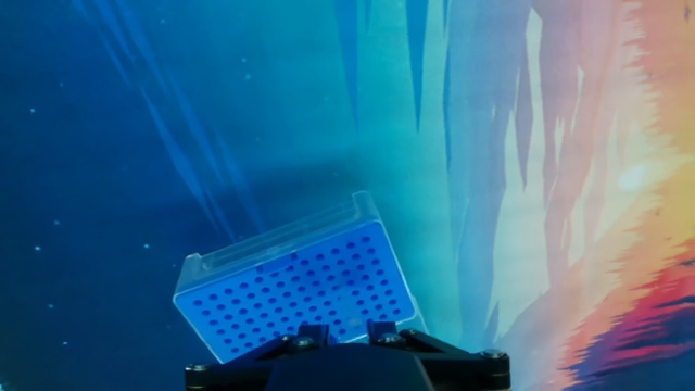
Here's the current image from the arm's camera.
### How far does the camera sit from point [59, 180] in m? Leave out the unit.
0.259

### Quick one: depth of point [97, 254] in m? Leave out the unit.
0.287

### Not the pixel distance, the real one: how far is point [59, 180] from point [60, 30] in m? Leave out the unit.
0.080

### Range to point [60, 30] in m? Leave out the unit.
0.220

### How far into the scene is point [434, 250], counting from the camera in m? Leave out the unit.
0.323

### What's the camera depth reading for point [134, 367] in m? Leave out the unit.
0.340

